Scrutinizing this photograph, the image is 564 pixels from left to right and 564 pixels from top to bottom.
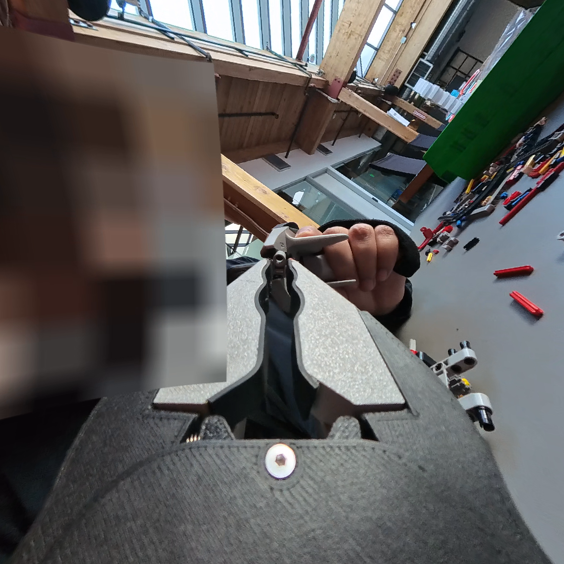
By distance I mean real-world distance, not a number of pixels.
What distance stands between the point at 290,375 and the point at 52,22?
8.252 ft

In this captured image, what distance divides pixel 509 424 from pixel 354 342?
9.2 cm

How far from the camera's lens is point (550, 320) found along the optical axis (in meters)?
0.131

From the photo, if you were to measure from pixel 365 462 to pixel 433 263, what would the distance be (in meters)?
0.374

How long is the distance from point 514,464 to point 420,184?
0.842 m

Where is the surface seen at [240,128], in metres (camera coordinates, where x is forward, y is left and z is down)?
(4.042, 0.671, -2.411)

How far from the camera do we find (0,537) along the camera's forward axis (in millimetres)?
185

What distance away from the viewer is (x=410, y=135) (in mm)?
4546

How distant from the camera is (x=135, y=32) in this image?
2326 millimetres

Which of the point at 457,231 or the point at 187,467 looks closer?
the point at 187,467

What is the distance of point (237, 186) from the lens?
48.19 inches

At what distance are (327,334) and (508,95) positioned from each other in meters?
0.562

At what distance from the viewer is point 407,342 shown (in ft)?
0.844

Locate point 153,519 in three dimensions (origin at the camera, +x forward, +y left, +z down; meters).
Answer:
(0.041, 0.021, 0.039)

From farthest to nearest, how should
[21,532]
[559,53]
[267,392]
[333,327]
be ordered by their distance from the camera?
[559,53] > [267,392] > [21,532] > [333,327]

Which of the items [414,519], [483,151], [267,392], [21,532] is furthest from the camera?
[483,151]

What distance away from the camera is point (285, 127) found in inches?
194.48

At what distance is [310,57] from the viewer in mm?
4744

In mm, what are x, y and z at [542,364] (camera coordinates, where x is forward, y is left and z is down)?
(118, -119, 38)

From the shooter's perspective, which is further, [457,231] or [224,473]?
[457,231]

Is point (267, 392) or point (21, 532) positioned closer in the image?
point (21, 532)

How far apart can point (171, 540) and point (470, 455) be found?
6.0cm

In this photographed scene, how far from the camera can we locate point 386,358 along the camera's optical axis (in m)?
0.077
